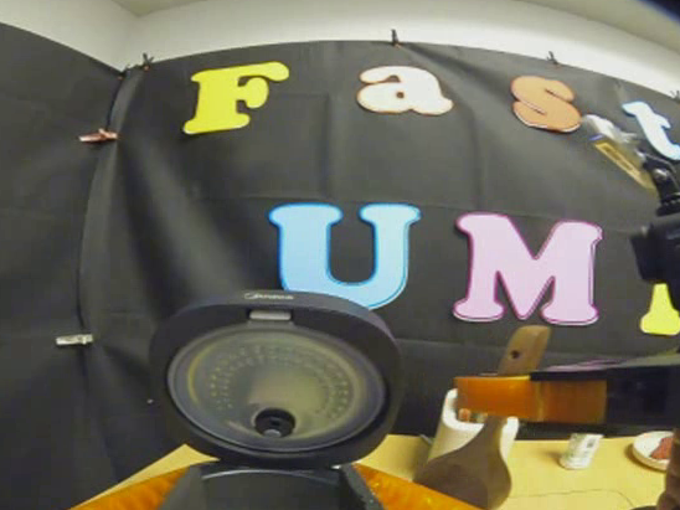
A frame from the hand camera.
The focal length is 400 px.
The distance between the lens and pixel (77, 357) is 886mm.
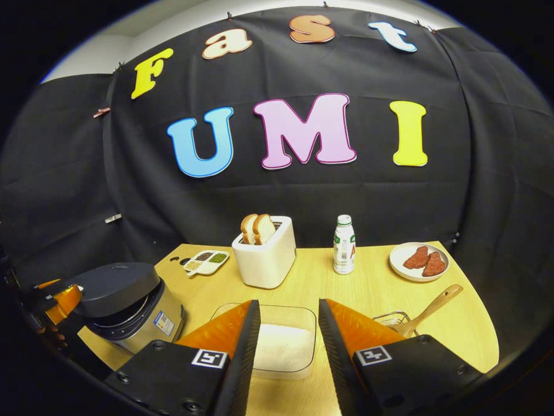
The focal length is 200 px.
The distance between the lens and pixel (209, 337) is 88mm.
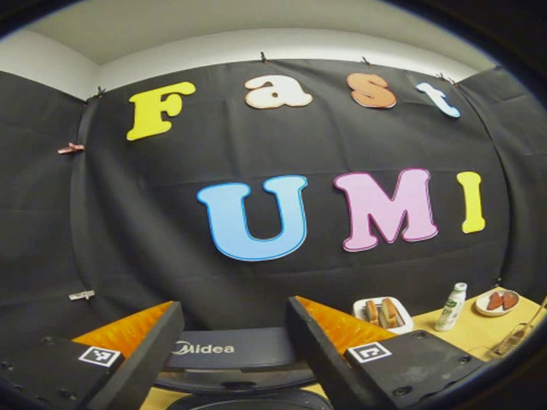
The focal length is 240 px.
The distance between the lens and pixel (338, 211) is 705mm.
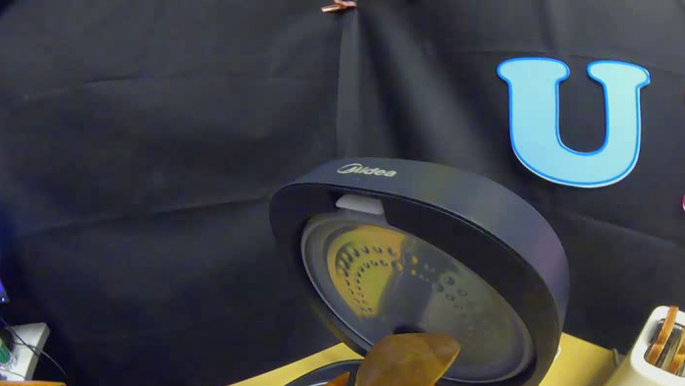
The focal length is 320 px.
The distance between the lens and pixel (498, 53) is 575mm.
